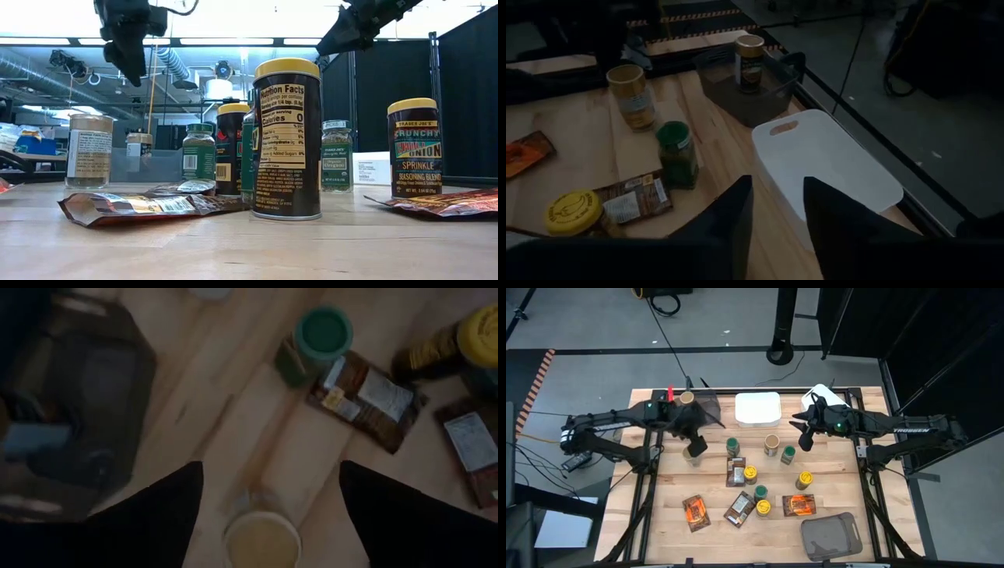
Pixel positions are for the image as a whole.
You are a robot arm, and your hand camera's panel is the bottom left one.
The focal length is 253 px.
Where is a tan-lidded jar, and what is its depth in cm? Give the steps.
Position in the image: (262, 539)
Endpoints: (224, 539), (299, 539)
Apparent size = 299 - 224 = 75 px
Actual size ~ 5.4 cm
Depth = focal length * actual size / apparent size = 253 * 5.4 / 75 = 18.2 cm
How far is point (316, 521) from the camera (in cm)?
29.4
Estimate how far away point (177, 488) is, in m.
0.078
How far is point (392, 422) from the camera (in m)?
0.288
